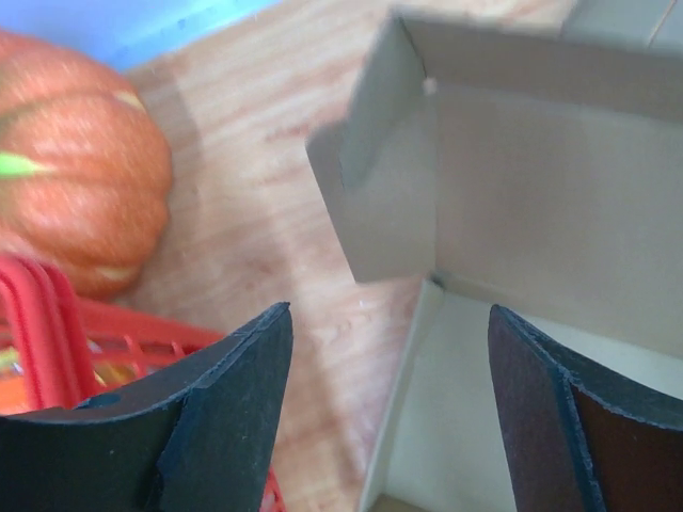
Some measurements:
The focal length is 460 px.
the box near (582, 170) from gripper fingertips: 10.8 centimetres
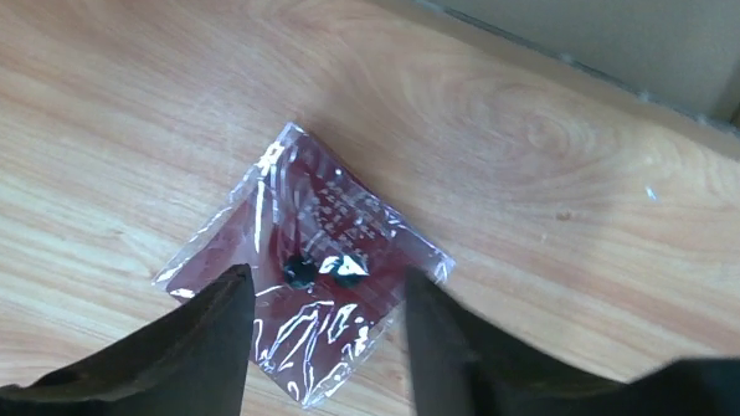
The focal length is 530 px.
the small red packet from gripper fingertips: 2.1 centimetres
